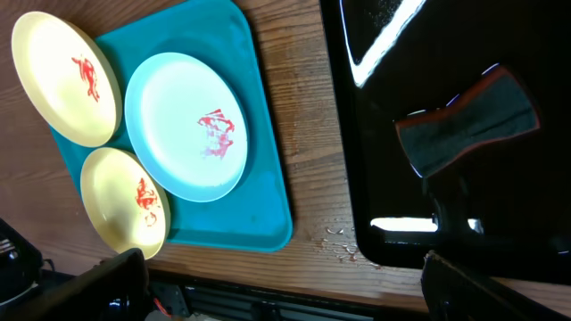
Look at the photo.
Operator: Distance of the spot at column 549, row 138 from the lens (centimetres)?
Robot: 22.2 centimetres
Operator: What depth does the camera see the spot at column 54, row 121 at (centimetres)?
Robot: 45.2 centimetres
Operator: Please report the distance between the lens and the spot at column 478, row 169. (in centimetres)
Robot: 24.9 centimetres
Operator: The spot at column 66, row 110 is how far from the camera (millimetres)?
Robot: 449 millimetres
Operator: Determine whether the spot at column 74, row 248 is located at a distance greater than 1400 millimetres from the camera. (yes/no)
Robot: no
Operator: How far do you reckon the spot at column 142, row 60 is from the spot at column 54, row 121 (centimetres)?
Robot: 20.9 centimetres
